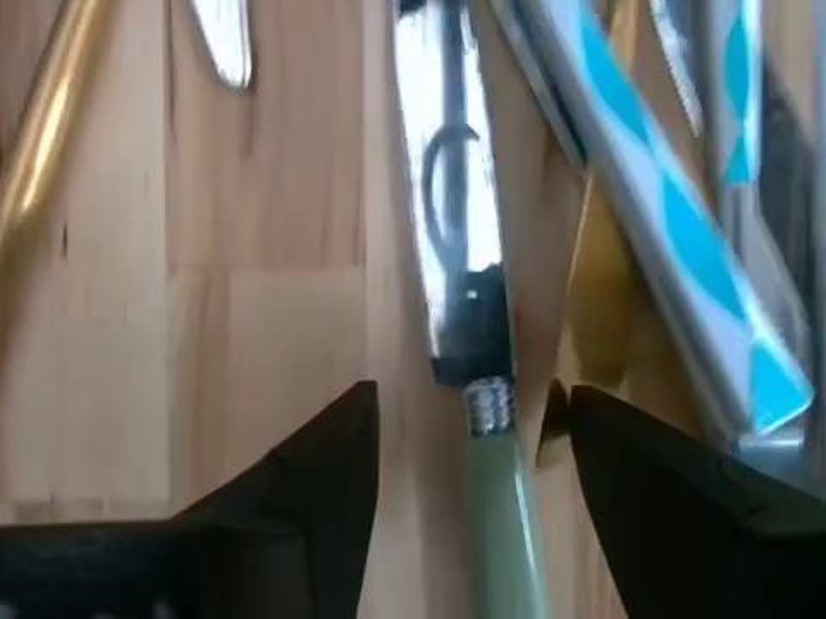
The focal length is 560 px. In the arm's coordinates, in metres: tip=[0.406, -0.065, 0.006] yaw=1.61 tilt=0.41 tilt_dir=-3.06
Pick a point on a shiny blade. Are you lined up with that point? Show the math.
Shiny blade: at (449, 205)
Spot straight below the gripper: (489, 401)
Gap right in the image ≈ -0.007 m
Gap up in the image ≈ 0.040 m
Image right, in the arm's axes = (cos(yaw), sin(yaw)) = (cos(1.61), sin(1.61)) = (-0.039, 0.999)
Image up, in the arm's axes = (-sin(yaw), cos(yaw)) = (-0.999, -0.039)
Move = gap right × image right + gap up × image up = -0.007 × (-0.039, 0.999) + 0.040 × (-0.999, -0.039) = (-0.040, -0.009) m
Target = tip + move = (0.406, -0.065) + (-0.040, -0.009) = (0.366, -0.074) m
Length of the move = √((-0.040)² + (-0.009)²) = 0.041 m
Lined up (within 0.02 m)? 0.041 ≥ 0.02, so no
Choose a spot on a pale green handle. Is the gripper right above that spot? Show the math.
Pale green handle: at (499, 501)
Spot straight below the gripper: (489, 401)
Gap right in the image ≈ 0.002 m
Gap up in the image ≈ -0.019 m
Image right, in the arm's axes = (cos(yaw), sin(yaw)) = (cos(1.61), sin(1.61)) = (-0.039, 0.999)
Image up, in the arm's axes = (-sin(yaw), cos(yaw)) = (-0.999, -0.039)
Move = gap right × image right + gap up × image up = 0.002 × (-0.039, 0.999) + (-0.019) × (-0.999, -0.039) = (0.019, 0.003) m
Target = tip + move = (0.406, -0.065) + (0.019, 0.003) = (0.425, -0.062) m
Length of the move = √(0.019² + 0.003²) = 0.019 m
Lined up (within 0.02 m)? 0.019 < 0.02, so yes
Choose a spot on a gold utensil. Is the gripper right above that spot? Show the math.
Gold utensil: at (4, 205)
Spot straight below the gripper: (489, 401)
Gap right in the image ≈ -0.104 m
Gap up in the image ≈ 0.042 m
Image right, in the arm's axes = (cos(yaw), sin(yaw)) = (cos(1.61), sin(1.61)) = (-0.039, 0.999)
Image up, in the arm's axes = (-sin(yaw), cos(yaw)) = (-0.999, -0.039)
Move = gap right × image right + gap up × image up = -0.104 × (-0.039, 0.999) + 0.042 × (-0.999, -0.039) = (-0.038, -0.106) m
Target = tip + move = (0.406, -0.065) + (-0.038, -0.106) = (0.368, -0.171) m
Length of the move = √((-0.038)² + (-0.106)²) = 0.113 m
Lined up (within 0.02 m)? 0.113 ≥ 0.02, so no
